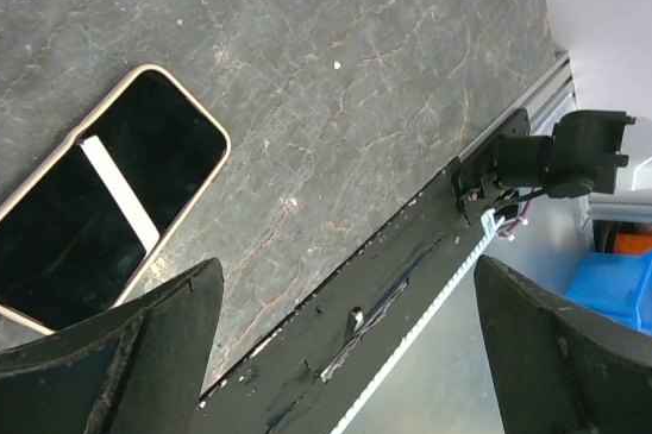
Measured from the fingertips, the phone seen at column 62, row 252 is 17 cm away.
